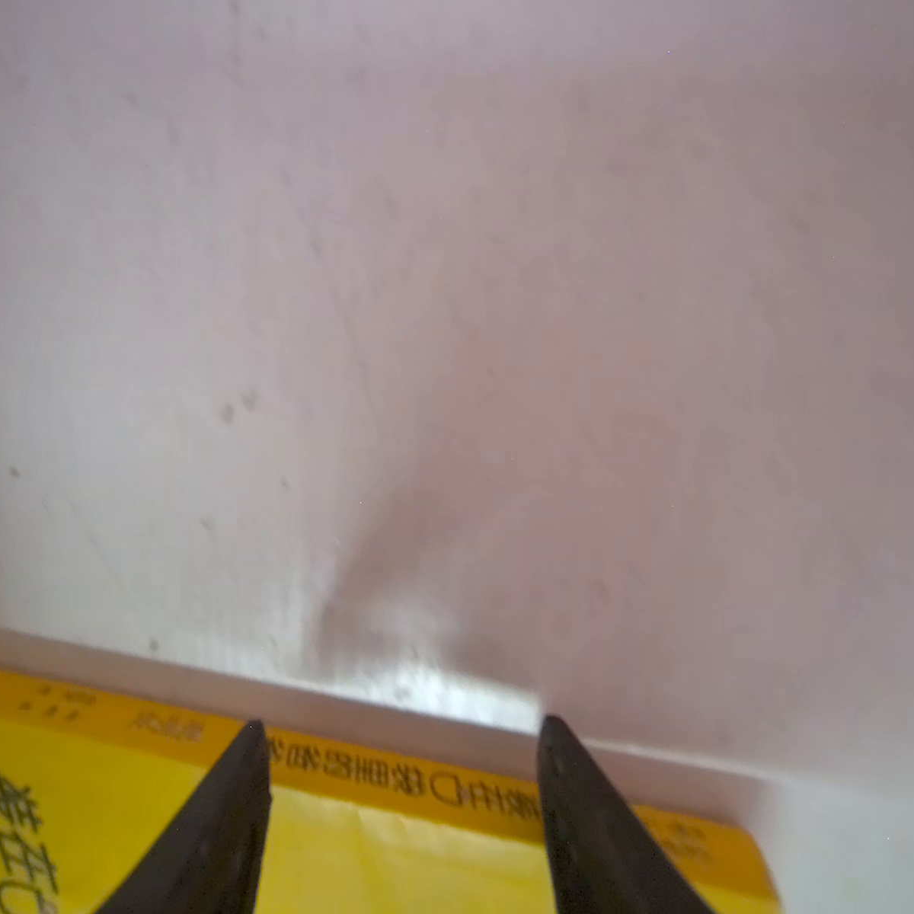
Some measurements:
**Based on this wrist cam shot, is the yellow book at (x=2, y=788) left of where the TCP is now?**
Yes.

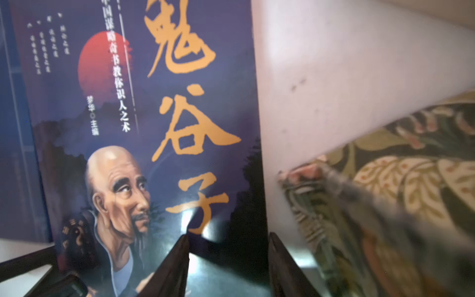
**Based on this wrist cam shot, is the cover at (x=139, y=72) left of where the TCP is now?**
Yes.

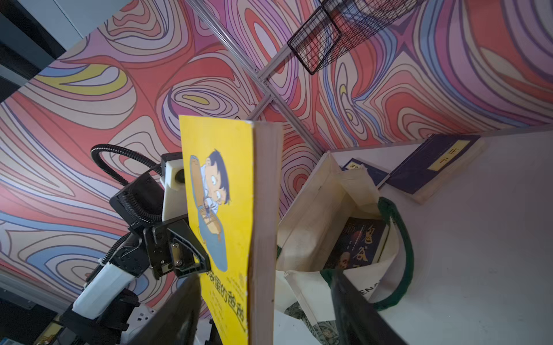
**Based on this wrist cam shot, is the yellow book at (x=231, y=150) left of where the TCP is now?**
Yes.

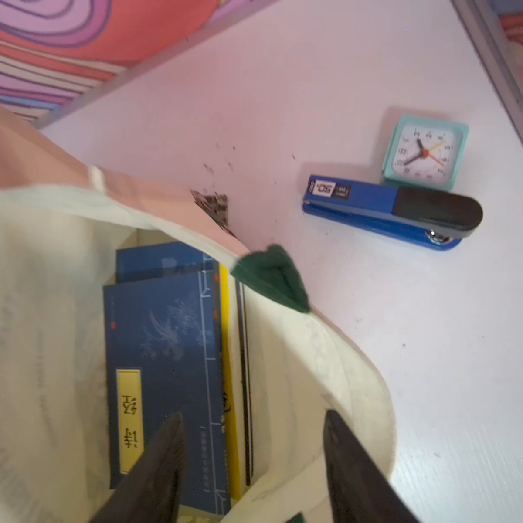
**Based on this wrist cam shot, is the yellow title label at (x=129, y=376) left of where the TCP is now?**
Yes.

